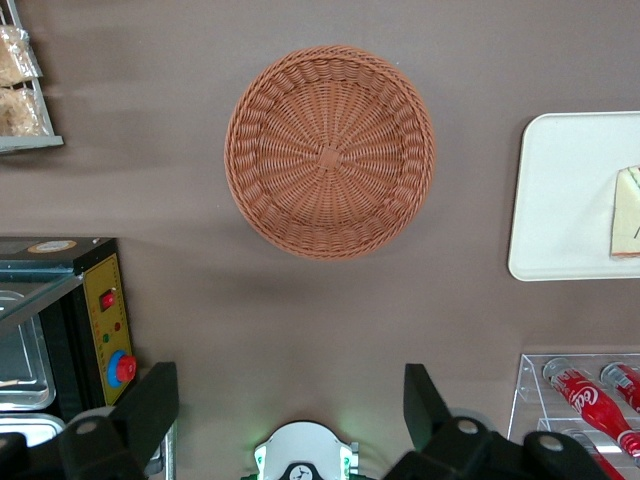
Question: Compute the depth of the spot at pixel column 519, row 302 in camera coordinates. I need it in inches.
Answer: approximately 26 in

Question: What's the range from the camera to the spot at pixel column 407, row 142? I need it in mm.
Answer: approximately 564 mm

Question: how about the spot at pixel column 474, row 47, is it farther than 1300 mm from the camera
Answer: no

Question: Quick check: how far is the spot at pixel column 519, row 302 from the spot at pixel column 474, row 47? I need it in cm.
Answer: approximately 42 cm

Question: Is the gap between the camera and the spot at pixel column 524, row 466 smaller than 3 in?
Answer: no

